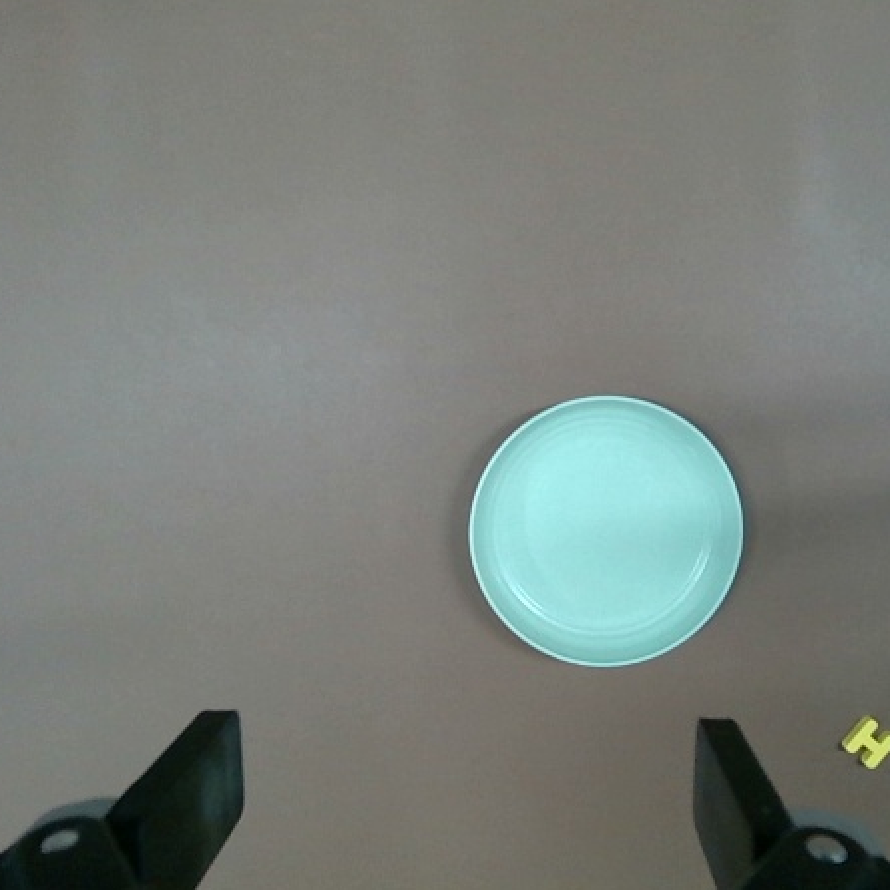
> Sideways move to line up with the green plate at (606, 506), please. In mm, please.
Close to 76 mm right.
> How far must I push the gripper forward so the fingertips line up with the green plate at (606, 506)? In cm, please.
About 41.7 cm along the axis.
